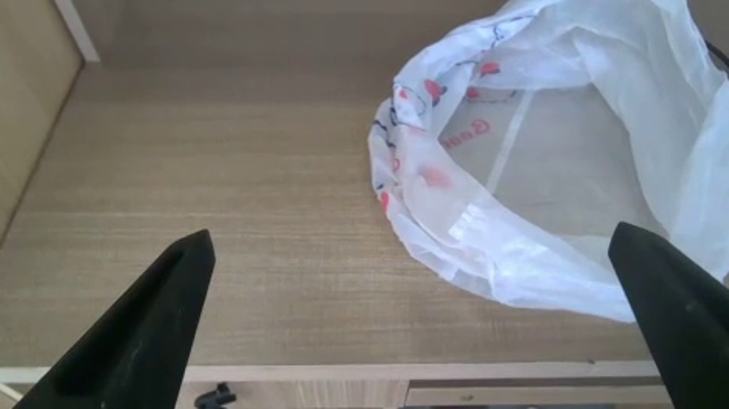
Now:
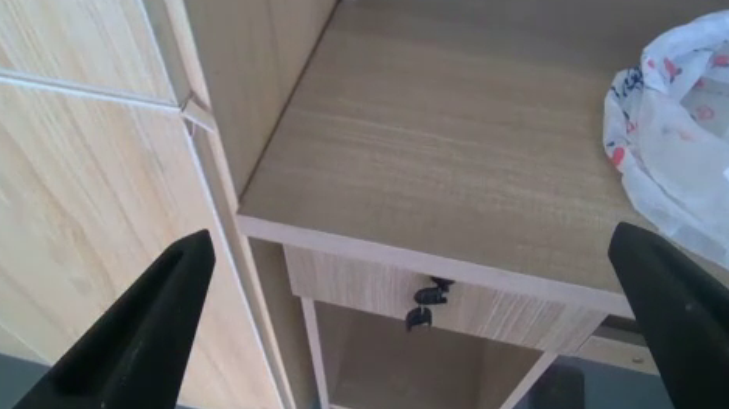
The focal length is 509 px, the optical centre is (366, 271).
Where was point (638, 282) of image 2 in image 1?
on the gripper
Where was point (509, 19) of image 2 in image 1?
[274, 56]
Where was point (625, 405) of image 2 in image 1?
hidden
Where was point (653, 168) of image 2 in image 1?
[415, 213]
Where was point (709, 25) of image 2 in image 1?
[462, 38]
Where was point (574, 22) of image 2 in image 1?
[345, 47]
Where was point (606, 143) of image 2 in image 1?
[376, 186]
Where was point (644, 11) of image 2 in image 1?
[418, 22]
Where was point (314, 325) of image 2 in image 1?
out of view
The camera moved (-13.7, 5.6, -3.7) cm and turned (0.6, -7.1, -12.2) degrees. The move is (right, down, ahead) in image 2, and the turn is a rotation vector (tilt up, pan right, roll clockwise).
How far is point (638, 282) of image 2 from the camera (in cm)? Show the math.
Match in image 1: it moves with the camera, so can't triangulate
Depth by eye ≈ 11.6 cm
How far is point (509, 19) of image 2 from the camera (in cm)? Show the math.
Match in image 1: (274, 56)
Lens distortion: small
Corrected for the turn = (274, 56) rotated by (-0.6, 7.1, 12.2) degrees = (384, 56)
Disparity in x = 384 − 509 = -125 px
Pixels from centre = 384 − 366 = 18 px
Depth = (focal length × move right − pixels from centre × move ahead) ÷ disparity = (509 × (-13.7) − 18 × (-3.7)) ÷ (-125) = (-6973.3 − (-66.6)) ÷ (-125) = -6906.7 ÷ (-125) = 55.3 cm
